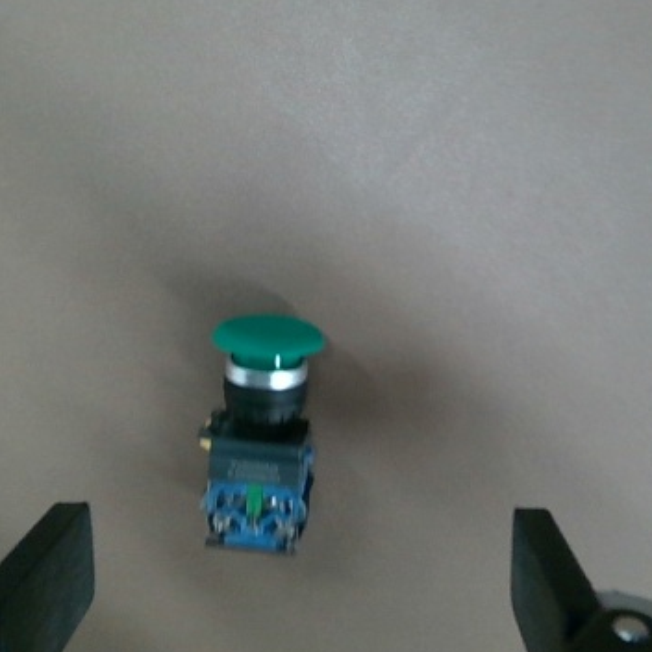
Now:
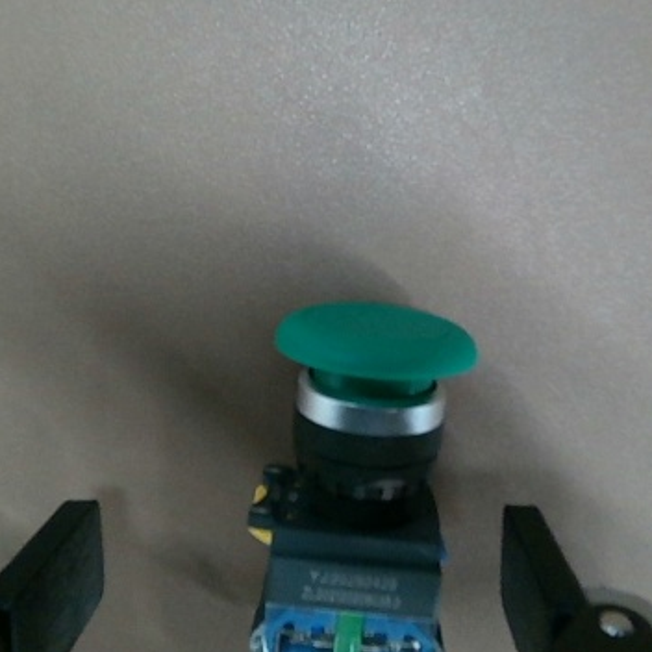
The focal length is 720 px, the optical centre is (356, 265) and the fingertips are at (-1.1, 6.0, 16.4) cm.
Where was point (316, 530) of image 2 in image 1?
[235, 440]
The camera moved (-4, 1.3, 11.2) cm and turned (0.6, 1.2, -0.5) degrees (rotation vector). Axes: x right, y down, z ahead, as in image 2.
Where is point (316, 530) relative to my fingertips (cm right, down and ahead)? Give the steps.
Match in image 1: (235, 440)
Lens distortion: small
Without the rotation = (235, 440) rotated by (-0.6, -1.2, 0.5) degrees = (218, 448)
Shift in x = 218 - 316 = -98 px
Pixels from centre = 218 - 356 = -138 px
Depth = (focal length · move right - pixels from centre · move ahead) / shift = (720 · (-4) - (-138) · 11.2) / (-98) = (-2880 - (-1545.6)) / (-98) = -1334.4 / (-98) = 13.6 cm
Right of the camera = (x - centre x) · depth / focal length = (316 - 356) · 13.6 / 720 = -0.8 cm
Down from the camera = (y - centre y) · depth / focal length = (530 - 265) · 13.6 / 720 = 5.0 cm
Offset = (right, down, depth) - fingertips = (-0.8, 5.0, 13.6) - (-1.1, 6.0, 16.4) = (0.3, -1.0, -2.8) cm
Would the fingertips close on that exact spot? maybe
